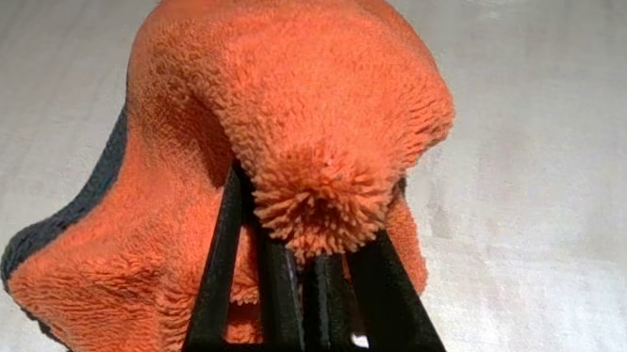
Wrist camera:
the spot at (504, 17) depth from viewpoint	26.7 centimetres
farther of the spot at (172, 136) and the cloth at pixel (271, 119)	the spot at (172, 136)
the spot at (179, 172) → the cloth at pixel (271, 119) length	4.3 centimetres
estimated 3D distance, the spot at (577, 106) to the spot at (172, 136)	16.9 centimetres
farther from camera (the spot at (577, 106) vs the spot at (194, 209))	the spot at (577, 106)
